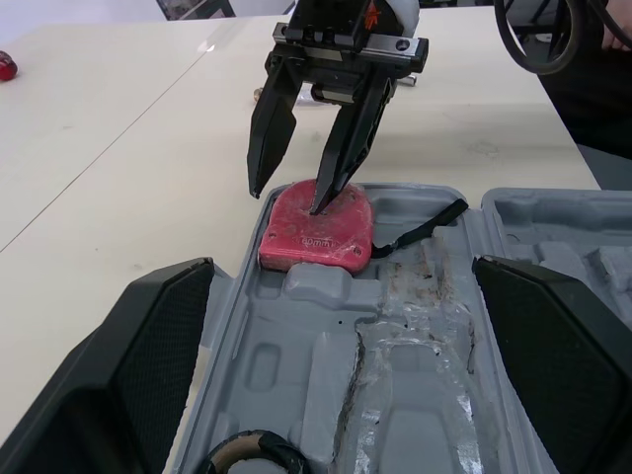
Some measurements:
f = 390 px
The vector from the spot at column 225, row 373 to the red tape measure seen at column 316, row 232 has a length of 8.5 cm.
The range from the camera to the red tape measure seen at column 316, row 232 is 21.1 cm.
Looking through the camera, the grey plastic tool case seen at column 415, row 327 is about 18.3 cm away.
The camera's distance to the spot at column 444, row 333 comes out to 17.8 cm.
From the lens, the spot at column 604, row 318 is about 6.4 cm away.
